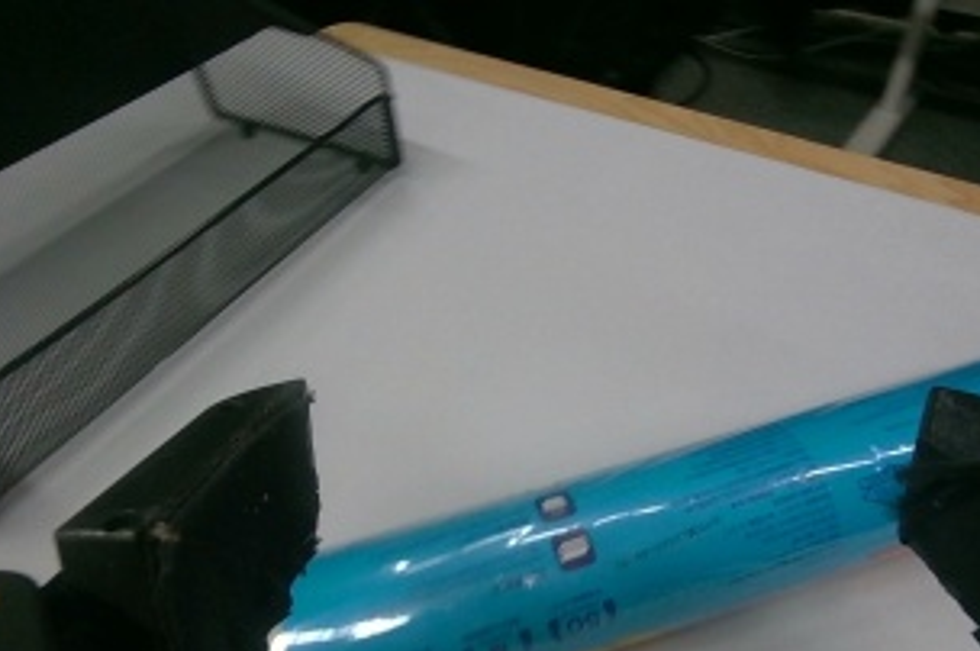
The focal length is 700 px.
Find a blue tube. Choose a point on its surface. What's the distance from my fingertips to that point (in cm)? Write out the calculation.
Where the fingertips would meet: at (592, 427), depth ≈ 11.2 cm
Blue tube: at (446, 607), depth ≈ 20.7 cm
Ahead = object depth − fingertip depth = 20.7 − 11.2 = 9.5 cm
Right of the fingertips ≈ -3.6 cm
Down from the fingertips ≈ 5.9 cm
Distance = √(ahead² + right² + down²) = √(9.5² + (-3.6)² + 5.9²) = 11.7 cm
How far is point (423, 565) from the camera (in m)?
0.213
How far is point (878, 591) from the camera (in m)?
0.263
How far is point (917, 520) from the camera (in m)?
0.089
